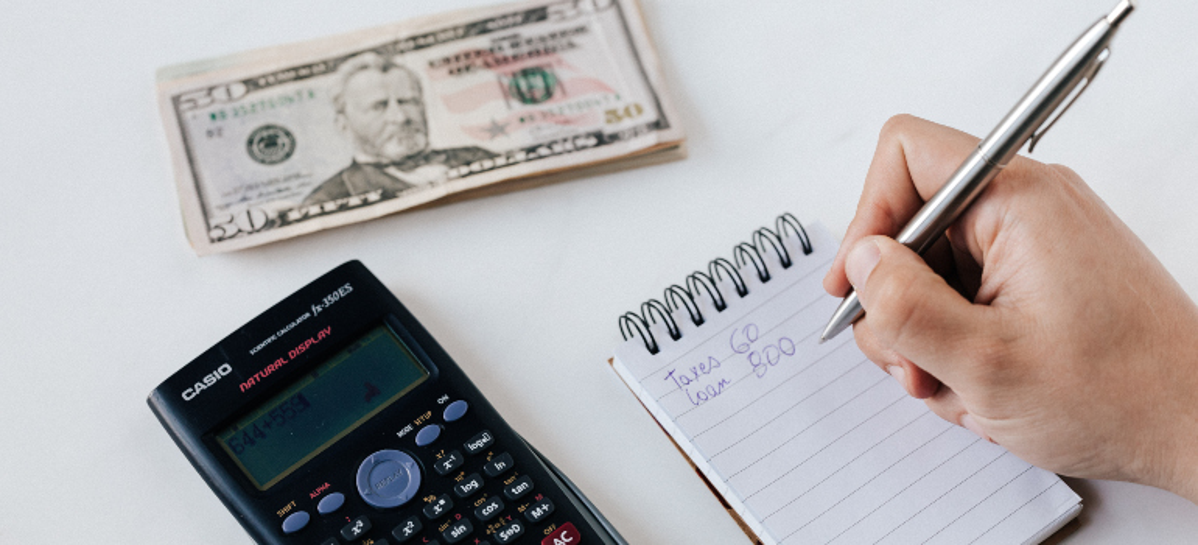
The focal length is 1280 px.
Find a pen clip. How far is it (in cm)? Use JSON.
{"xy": [1072, 100], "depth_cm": 34.7}
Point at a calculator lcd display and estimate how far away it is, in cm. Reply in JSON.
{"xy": [321, 407], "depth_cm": 40.2}
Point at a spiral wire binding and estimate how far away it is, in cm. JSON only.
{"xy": [713, 281], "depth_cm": 42.1}
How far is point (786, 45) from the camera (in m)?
0.49
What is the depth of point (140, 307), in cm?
44.7
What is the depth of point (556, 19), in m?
0.50
